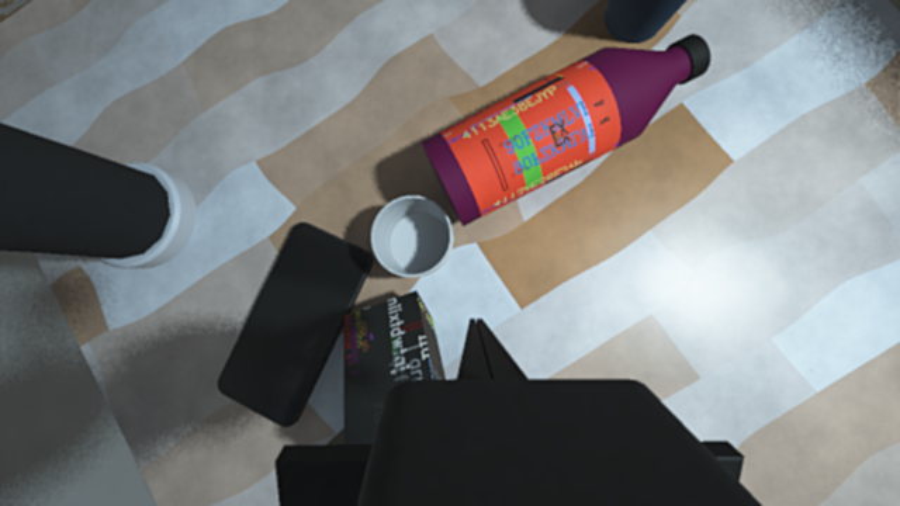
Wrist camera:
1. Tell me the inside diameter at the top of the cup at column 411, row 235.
56mm
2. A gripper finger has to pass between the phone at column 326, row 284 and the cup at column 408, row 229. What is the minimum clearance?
15mm
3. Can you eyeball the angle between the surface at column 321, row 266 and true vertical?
90 deg
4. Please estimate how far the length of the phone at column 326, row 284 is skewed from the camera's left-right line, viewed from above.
65 deg
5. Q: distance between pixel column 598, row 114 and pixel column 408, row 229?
161mm
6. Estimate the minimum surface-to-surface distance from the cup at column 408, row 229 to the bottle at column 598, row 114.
7mm
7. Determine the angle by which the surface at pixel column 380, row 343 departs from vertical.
51 deg
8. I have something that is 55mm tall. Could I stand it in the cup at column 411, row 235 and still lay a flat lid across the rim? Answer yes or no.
no
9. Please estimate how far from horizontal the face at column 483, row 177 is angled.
30 deg
